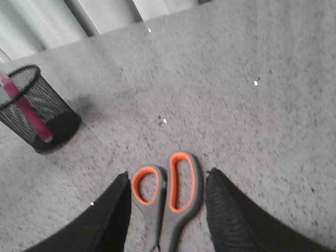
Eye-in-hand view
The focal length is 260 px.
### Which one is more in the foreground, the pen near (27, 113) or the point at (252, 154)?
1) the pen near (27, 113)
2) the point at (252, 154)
2) the point at (252, 154)

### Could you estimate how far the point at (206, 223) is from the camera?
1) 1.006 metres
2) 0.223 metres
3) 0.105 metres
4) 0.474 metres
2) 0.223 metres

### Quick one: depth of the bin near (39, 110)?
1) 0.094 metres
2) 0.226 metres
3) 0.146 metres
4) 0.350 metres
4) 0.350 metres

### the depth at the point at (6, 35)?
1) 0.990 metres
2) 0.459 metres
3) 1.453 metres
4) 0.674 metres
4) 0.674 metres

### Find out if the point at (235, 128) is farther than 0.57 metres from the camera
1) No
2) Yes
1) No

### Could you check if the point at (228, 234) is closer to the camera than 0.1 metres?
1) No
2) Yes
2) Yes

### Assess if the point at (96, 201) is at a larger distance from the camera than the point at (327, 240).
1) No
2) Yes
1) No

